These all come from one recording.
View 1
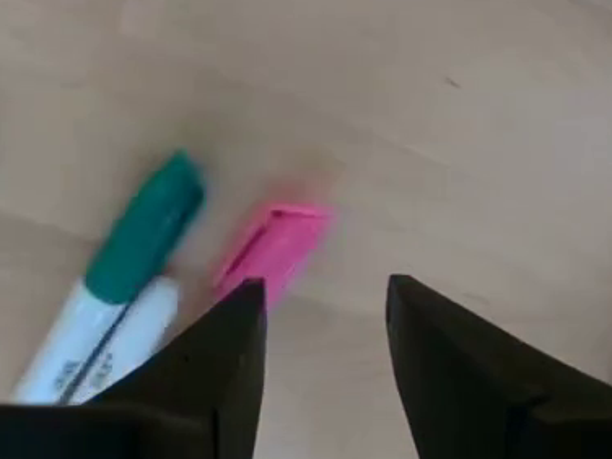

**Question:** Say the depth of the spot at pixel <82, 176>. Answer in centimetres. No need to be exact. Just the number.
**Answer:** 12

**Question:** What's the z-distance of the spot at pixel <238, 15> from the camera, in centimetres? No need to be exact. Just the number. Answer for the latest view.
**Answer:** 12

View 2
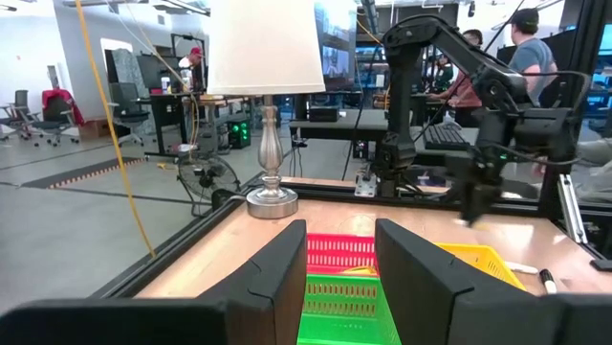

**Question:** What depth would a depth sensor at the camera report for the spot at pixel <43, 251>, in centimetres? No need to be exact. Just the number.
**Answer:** 226

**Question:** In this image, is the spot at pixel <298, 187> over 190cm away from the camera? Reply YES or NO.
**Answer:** NO

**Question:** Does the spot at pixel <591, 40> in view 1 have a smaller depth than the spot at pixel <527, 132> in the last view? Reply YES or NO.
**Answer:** YES

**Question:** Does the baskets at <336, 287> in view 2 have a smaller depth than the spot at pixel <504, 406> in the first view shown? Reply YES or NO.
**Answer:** NO

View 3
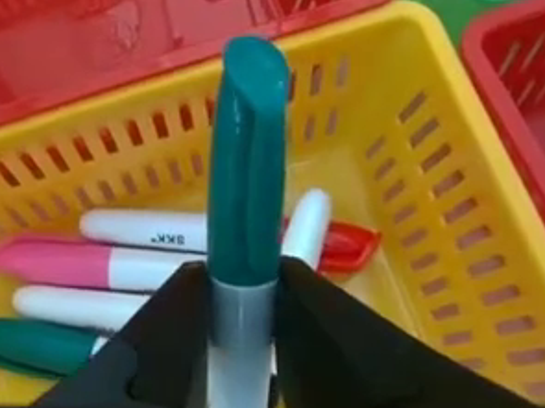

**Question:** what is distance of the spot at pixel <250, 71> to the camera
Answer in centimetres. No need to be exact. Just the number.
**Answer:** 9

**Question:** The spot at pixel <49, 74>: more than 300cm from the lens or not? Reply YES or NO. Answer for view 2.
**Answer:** YES

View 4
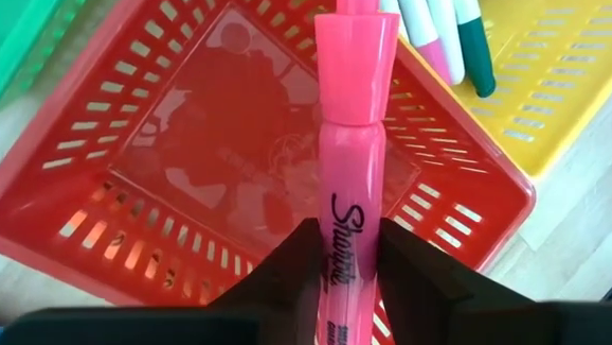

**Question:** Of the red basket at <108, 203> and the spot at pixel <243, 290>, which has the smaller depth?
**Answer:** spot at pixel <243, 290>

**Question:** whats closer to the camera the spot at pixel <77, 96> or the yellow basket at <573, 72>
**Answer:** spot at pixel <77, 96>

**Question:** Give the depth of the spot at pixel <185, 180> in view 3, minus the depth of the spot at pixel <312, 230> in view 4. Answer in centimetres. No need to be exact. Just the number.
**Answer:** 9

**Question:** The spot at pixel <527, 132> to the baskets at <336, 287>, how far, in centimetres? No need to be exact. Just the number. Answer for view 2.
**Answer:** 39

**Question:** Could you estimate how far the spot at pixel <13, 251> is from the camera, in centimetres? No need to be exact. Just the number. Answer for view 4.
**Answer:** 9

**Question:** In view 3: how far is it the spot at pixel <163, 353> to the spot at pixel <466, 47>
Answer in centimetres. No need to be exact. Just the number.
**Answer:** 11

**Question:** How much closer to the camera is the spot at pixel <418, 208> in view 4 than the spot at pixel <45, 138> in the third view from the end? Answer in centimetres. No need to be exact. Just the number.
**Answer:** 521

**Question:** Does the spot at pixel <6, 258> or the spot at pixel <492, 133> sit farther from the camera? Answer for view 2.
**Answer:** spot at pixel <6, 258>

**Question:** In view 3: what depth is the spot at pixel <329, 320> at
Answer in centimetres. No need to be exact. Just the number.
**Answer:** 8

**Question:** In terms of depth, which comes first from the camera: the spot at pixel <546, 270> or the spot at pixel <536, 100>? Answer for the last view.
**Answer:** spot at pixel <536, 100>

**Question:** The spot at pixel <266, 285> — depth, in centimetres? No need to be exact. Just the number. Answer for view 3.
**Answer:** 10

